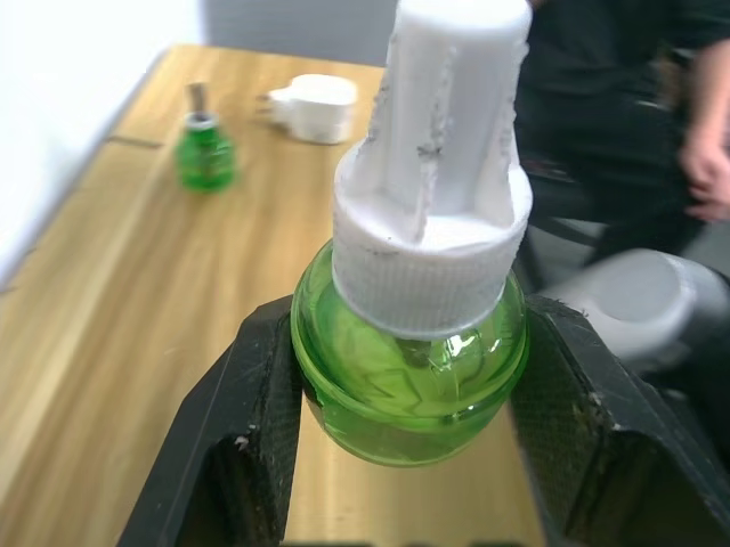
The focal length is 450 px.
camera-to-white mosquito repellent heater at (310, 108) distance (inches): 14
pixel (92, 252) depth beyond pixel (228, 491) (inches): 9
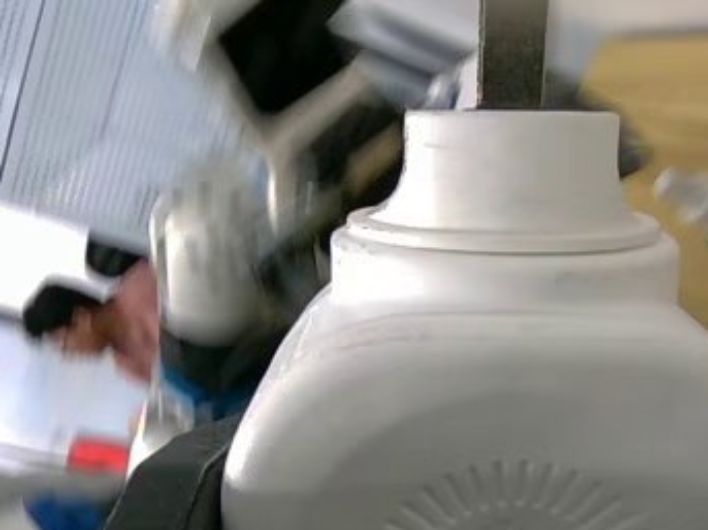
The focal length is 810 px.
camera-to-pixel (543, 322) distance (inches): 3
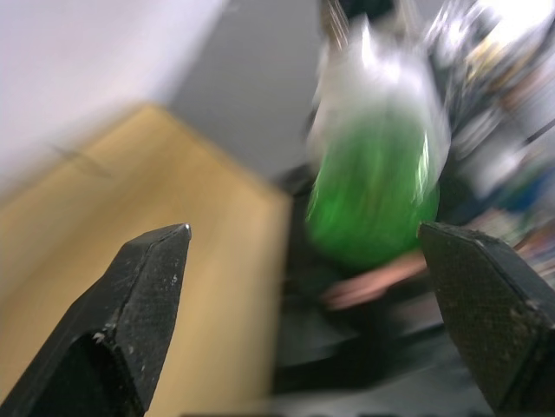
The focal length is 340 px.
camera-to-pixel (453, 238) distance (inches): 3
